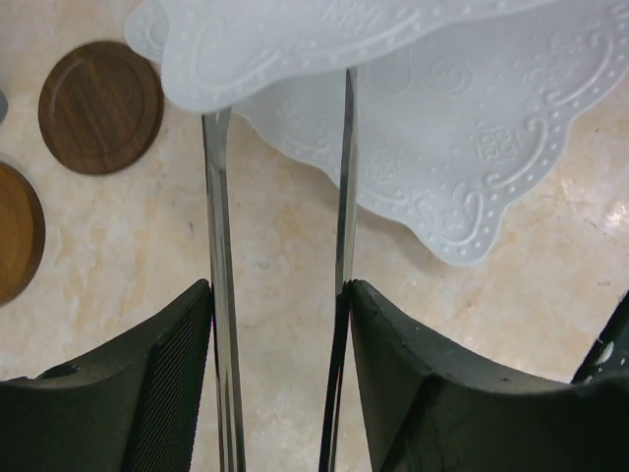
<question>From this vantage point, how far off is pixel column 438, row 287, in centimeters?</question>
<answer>24.7</answer>
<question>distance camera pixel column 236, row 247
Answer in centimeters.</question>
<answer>26.1</answer>
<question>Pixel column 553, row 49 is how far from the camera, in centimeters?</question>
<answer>23.5</answer>
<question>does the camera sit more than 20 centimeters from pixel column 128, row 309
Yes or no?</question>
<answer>Yes.</answer>
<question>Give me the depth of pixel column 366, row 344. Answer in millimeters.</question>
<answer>121</answer>
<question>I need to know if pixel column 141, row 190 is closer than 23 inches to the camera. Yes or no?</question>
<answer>Yes.</answer>
